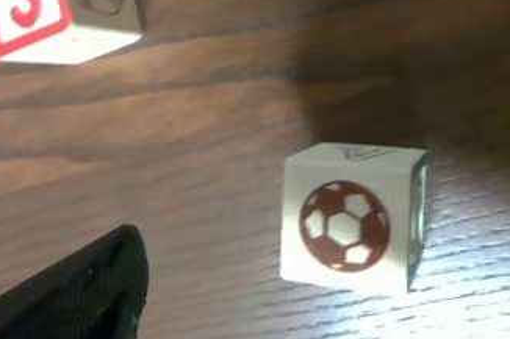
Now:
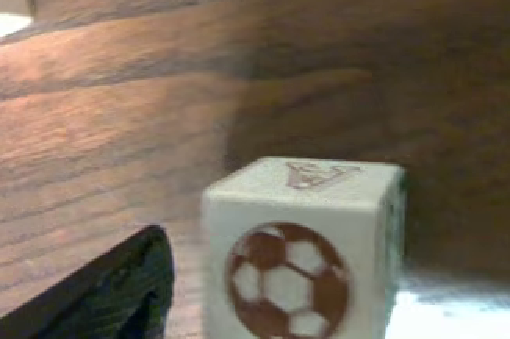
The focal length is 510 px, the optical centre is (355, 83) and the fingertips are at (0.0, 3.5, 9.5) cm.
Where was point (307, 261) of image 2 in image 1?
[360, 209]
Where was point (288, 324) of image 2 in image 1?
[344, 254]
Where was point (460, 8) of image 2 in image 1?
[471, 32]
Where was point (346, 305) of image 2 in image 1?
[387, 241]
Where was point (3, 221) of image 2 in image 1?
[112, 192]
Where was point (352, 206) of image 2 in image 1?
[393, 171]
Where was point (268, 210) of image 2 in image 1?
[332, 172]
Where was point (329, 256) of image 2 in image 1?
[375, 206]
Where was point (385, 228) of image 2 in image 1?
[415, 191]
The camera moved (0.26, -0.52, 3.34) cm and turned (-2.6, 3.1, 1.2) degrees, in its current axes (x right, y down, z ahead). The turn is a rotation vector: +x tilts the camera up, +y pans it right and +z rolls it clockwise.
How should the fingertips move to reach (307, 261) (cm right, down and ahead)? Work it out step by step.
Same point in image 1: (360, 209)
Lens distortion: small
With the camera's turn undone = (360, 209) rotated by (2.6, -3.1, -1.2) degrees = (335, 185)
Parallax in y = 185 - 261 = -76 px
Pixels from centre = 185 - 83 = 102 px
Depth = (focal length * move down - pixels from centre * move ahead) / parallax = (510 * (-0.52) - 102 * 3.34) / (-76) = (-265.2 - 340.68) / (-76) = -605.88 / (-76) = 8.0 cm
Right of the camera = (x - centre x) * depth / focal length = (307 - 355) * 8.0 / 510 = -0.8 cm
Down from the camera = (y - centre y) * depth / focal length = (261 - 83) * 8.0 / 510 = 2.8 cm
Offset = (right, down, depth) - fingertips = (-0.8, 2.8, 8.0) - (0.0, 3.5, 9.5) = (-0.8, -0.7, -1.5) cm
Between the fingers? maybe
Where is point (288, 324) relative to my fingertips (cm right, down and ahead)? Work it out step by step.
Same point in image 1: (344, 254)
Lens distortion: small
With the camera's turn undone = (344, 254) rotated by (2.6, -3.1, -1.2) degrees = (320, 229)
Parallax in y = 229 - 324 = -95 px
Pixels from centre = 229 - 83 = 146 px
Depth = (focal length * move down - pixels from centre * move ahead) / parallax = (510 * (-0.52) - 146 * 3.34) / (-95) = (-265.2 - 487.64) / (-95) = -752.84 / (-95) = 7.9 cm
Right of the camera = (x - centre x) * depth / focal length = (288 - 355) * 7.9 / 510 = -1.0 cm
Down from the camera = (y - centre y) * depth / focal length = (324 - 83) * 7.9 / 510 = 3.7 cm
Offset = (right, down, depth) - fingertips = (-1.0, 3.7, 7.9) - (0.0, 3.5, 9.5) = (-1.0, 0.2, -1.6) cm
Between the fingers? yes
